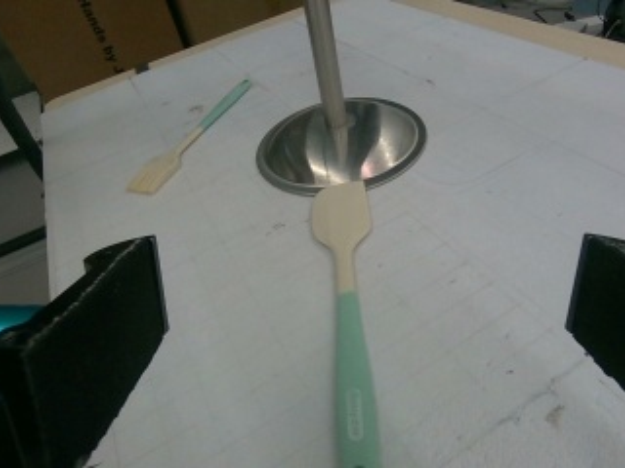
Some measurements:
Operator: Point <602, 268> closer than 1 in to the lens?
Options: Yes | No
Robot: No
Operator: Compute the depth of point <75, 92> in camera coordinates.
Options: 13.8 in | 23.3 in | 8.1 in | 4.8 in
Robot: 23.3 in
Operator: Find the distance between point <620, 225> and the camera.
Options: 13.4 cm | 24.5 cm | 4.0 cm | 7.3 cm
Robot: 24.5 cm
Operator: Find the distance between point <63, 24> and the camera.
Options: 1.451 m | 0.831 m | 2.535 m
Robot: 1.451 m
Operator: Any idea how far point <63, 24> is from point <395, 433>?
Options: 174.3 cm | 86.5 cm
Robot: 174.3 cm
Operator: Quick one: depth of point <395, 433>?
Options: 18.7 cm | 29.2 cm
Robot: 18.7 cm
